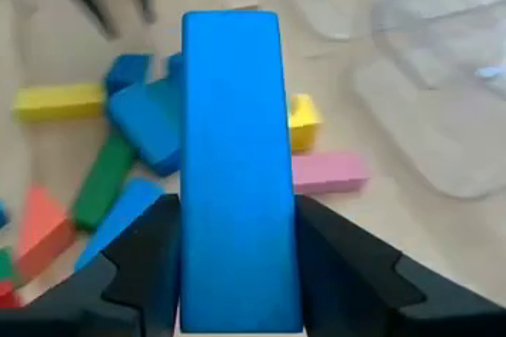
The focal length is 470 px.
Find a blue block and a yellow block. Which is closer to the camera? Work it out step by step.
Blue block: pixel (240, 282), depth ≈ 9.1 cm
Yellow block: pixel (305, 120), depth ≈ 32.6 cm
Depths: 9.1 < 32.6
Closer to the camera: blue block
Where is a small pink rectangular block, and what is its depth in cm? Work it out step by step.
Location: (329, 172)
Edge pixels: (329, 152), (331, 192)
Size in pixels = √((331 − 329)² + (192 − 152)²) = 40 px
True size ≈ 2.8 cm
Depth = focal length × true size / size in pixels = 470 × 2.8 / 40 = 32.9 cm
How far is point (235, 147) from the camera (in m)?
0.103
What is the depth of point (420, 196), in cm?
31.8
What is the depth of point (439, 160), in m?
0.333
